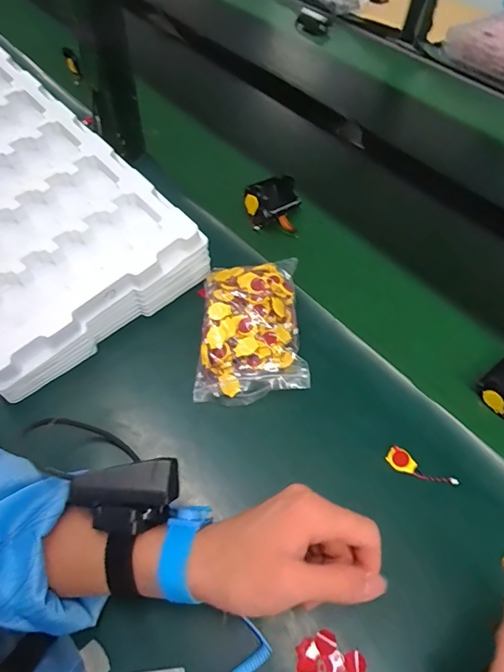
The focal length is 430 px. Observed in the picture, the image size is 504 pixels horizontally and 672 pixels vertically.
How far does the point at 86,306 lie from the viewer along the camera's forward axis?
1.363ft

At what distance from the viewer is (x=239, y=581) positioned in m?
0.257

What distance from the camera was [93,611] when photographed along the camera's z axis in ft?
1.027

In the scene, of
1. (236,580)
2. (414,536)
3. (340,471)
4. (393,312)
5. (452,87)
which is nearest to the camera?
(236,580)

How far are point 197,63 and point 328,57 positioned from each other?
28.9 cm

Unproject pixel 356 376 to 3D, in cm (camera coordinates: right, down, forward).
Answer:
(10.3, 4.0, 42.5)

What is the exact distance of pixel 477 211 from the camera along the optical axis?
2.281 ft

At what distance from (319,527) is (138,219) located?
1.163 feet

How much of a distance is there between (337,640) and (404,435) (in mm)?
173

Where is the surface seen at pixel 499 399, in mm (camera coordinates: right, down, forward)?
(245, 63, 427)

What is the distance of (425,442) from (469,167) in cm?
82.5

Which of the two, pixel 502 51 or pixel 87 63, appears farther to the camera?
pixel 502 51

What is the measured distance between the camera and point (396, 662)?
314mm

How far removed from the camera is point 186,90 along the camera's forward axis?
963 mm

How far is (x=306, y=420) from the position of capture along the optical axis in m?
0.412

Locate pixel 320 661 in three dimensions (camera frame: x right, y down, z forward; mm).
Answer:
(50, 236, 313)

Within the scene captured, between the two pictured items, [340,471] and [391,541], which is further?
[340,471]

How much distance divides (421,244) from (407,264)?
40 millimetres

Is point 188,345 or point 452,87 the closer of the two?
point 188,345

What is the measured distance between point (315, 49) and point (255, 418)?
885 mm

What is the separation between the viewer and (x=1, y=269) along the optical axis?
43.3cm

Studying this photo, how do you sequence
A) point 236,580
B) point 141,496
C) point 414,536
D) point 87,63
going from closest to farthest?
1. point 236,580
2. point 141,496
3. point 414,536
4. point 87,63

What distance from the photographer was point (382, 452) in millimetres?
395
